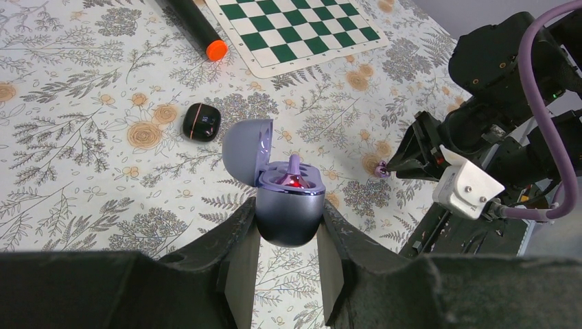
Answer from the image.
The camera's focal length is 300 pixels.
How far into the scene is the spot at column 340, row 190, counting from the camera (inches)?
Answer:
roughly 16.6 inches
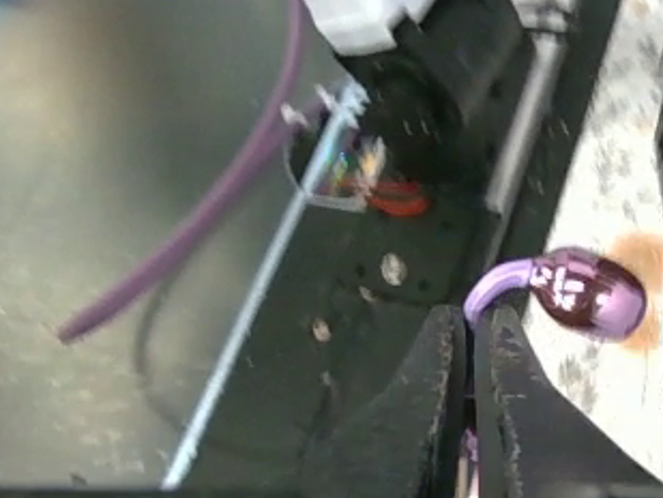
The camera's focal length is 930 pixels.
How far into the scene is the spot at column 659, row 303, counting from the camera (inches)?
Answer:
roughly 19.5 inches
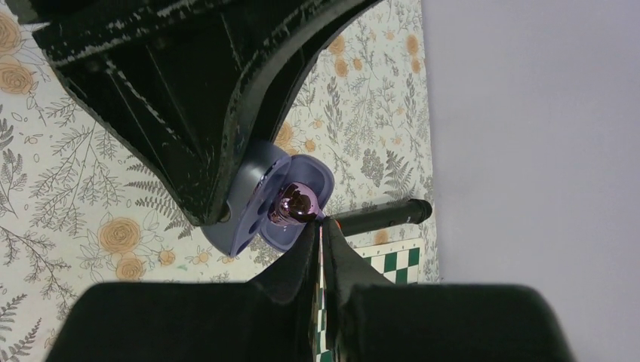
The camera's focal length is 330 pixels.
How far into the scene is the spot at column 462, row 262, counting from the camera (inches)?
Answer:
roughly 27.8 inches
